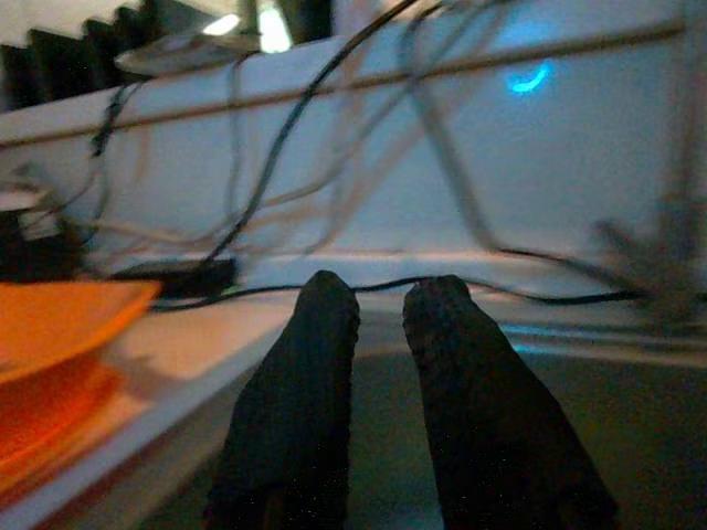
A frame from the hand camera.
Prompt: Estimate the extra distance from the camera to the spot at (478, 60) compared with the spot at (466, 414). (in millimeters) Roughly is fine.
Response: roughly 274 millimeters

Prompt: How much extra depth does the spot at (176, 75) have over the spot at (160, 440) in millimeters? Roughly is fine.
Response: roughly 228 millimeters

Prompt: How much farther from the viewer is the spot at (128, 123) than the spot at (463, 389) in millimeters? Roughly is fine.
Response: roughly 446 millimeters

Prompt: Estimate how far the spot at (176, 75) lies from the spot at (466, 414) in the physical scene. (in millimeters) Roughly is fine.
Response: roughly 492 millimeters

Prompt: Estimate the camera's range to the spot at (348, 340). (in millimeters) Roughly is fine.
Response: roughly 83 millimeters

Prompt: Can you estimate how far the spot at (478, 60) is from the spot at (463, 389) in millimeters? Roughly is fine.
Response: roughly 331 millimeters

